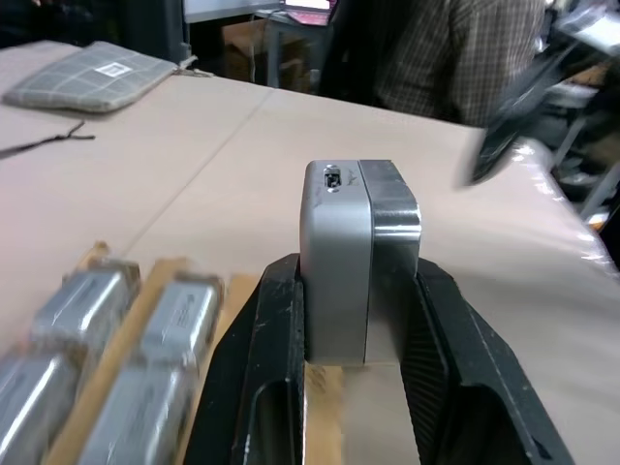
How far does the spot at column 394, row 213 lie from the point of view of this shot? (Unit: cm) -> Around 7.5 cm.
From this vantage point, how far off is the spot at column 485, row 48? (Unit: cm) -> Maybe 76.7 cm.
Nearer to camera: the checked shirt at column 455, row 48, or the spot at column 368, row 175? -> The spot at column 368, row 175 is closer.
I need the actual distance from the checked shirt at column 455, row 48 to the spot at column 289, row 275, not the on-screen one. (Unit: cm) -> Around 86.5 cm, point to point.
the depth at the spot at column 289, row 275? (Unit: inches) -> 3.2 in or so.
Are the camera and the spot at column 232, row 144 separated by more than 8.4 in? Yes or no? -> yes
